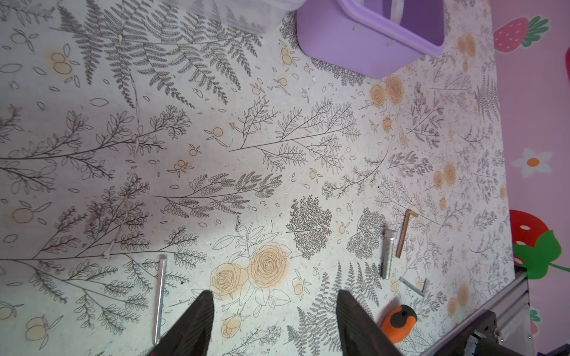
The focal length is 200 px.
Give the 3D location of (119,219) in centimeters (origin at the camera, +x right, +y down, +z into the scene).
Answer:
(-12.1, 2.8, 14.0)

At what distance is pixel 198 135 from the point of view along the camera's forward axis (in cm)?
17.1

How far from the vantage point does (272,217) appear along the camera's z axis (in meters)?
0.199

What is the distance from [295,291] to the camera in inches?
8.07

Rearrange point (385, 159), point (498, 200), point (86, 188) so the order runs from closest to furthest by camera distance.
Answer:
point (86, 188)
point (385, 159)
point (498, 200)

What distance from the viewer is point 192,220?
164 millimetres

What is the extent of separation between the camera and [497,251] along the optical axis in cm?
43.9

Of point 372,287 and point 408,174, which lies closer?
point 372,287

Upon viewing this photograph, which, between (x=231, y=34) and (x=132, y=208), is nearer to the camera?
(x=132, y=208)

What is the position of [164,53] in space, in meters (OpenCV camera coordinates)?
(-0.099, -0.095, 0.163)

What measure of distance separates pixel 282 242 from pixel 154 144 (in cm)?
14.0

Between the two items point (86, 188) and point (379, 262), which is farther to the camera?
point (379, 262)

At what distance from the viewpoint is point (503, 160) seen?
48.3 cm

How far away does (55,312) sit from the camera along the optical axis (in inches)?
4.74

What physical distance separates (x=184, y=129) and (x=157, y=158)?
0.103 ft

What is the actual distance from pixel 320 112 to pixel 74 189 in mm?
227

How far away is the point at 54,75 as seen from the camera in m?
0.130

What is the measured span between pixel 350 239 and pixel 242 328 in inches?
5.85

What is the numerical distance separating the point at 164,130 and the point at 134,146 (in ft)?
0.080

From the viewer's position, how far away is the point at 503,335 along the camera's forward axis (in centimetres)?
41.7

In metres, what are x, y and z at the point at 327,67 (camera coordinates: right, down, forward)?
(0.050, -0.122, 0.246)

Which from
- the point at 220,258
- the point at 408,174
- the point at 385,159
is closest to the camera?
the point at 220,258

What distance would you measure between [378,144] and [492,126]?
1.237 feet
